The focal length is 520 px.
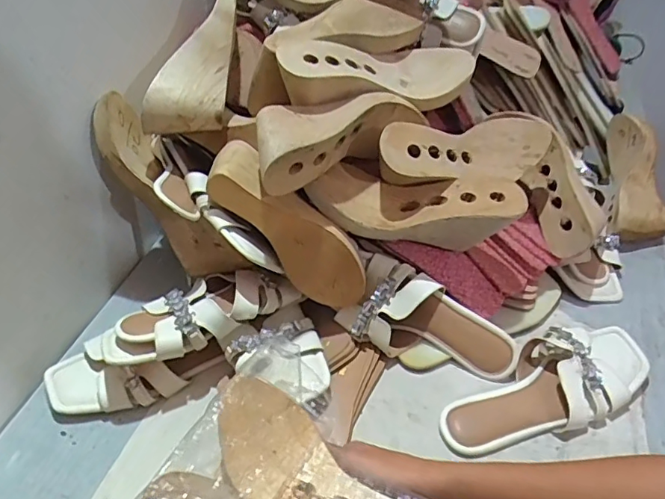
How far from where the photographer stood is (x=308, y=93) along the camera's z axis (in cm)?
52.2

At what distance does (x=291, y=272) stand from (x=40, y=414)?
11.81 inches

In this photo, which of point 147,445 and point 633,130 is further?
point 633,130

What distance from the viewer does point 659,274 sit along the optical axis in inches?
27.43

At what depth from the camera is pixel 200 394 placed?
0.563 metres

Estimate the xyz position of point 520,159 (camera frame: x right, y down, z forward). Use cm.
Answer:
(22.0, -10.6, 60.5)

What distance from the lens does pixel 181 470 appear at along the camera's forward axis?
366mm

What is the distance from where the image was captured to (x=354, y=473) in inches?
15.91

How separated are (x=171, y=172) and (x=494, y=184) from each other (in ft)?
1.187

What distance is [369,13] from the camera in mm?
573

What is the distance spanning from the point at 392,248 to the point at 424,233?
4.6cm

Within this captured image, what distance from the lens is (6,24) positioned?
1.440ft

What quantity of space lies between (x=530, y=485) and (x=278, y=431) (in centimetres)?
19.5

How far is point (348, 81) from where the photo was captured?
1.692 feet

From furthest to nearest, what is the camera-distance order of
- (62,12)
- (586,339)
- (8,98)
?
(586,339)
(62,12)
(8,98)

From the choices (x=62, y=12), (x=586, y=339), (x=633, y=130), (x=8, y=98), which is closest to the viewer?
(x=8, y=98)

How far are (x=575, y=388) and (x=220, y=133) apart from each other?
47.3 centimetres

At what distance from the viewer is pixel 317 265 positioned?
551 mm

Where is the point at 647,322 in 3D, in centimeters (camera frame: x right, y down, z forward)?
(38.3, 8.8, 62.7)

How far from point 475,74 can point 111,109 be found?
17.99 inches

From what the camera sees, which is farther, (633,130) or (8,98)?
(633,130)

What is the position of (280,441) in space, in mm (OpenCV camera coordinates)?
(-42, 156, 419)
